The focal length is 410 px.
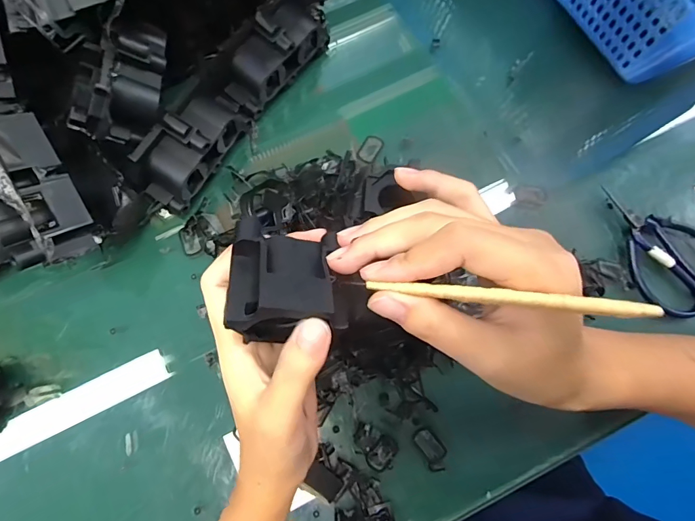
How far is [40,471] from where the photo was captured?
28.2cm

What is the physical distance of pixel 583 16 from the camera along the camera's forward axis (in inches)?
14.30

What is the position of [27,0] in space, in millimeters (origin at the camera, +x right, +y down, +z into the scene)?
(-198, -160, 236)

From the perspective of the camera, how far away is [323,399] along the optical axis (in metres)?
0.30

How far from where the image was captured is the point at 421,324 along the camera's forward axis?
0.559 ft

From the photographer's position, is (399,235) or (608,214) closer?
(399,235)

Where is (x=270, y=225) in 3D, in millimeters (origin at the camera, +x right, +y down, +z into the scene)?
(-59, -27, 307)

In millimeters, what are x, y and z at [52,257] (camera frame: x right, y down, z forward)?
(-179, -2, 235)

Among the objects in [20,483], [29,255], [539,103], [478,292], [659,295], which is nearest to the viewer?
[478,292]

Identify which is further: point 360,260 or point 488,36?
point 488,36

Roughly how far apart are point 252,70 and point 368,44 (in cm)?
41.7

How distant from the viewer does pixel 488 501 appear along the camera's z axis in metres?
0.31

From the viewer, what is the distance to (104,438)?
0.29 m

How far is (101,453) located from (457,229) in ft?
0.97

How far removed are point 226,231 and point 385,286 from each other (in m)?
0.19

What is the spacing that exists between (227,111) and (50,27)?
121mm

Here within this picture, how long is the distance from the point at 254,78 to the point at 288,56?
0.03 m

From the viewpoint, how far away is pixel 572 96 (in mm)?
431

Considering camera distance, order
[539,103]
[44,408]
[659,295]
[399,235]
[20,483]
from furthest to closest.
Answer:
[44,408] > [539,103] > [659,295] > [20,483] > [399,235]

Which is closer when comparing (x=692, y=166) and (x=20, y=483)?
(x=20, y=483)

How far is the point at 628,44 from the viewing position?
0.34m

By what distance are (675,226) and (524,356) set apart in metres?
0.27

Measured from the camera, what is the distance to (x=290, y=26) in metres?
0.32
